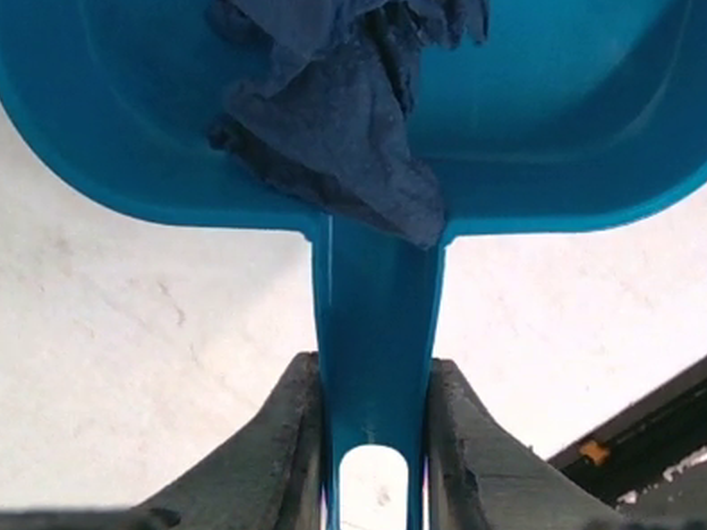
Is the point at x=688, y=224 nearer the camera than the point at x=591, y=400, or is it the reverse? point at x=688, y=224
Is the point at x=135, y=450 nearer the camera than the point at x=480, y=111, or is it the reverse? point at x=480, y=111
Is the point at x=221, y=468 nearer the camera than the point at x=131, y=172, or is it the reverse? point at x=221, y=468
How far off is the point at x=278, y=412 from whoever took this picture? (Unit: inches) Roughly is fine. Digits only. 4
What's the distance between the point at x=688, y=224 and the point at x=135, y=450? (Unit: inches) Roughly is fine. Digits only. 7
